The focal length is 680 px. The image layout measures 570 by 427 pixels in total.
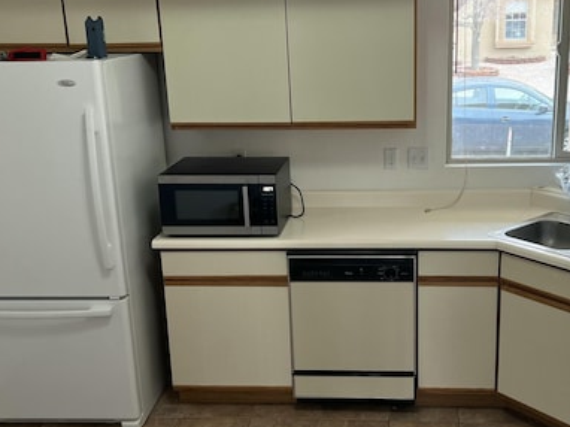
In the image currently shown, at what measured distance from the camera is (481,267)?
2823 millimetres

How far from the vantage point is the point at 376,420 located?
3.04m

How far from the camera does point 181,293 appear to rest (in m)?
3.09

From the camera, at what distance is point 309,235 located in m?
3.00

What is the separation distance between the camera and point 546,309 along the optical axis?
2635 mm

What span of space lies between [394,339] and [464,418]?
0.49m

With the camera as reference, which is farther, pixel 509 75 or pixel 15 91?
pixel 509 75

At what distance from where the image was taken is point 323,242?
2.90 metres

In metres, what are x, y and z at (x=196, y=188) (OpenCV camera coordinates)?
(-0.38, -0.11, 2.98)

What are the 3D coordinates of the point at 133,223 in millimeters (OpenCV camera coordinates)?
(-653, 42, 3036)

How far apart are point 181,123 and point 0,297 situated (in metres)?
1.07

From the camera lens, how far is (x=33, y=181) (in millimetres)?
2841

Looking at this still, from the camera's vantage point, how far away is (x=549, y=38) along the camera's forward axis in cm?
317

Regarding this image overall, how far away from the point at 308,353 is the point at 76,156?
1291 millimetres

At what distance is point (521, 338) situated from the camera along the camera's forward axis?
9.14 feet

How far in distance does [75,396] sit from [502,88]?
246cm

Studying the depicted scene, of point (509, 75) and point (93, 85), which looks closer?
point (93, 85)

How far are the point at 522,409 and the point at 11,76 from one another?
2.51 m

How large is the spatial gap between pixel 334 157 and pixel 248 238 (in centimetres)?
70

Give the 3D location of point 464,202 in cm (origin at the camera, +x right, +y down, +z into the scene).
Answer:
(90, -6, 332)
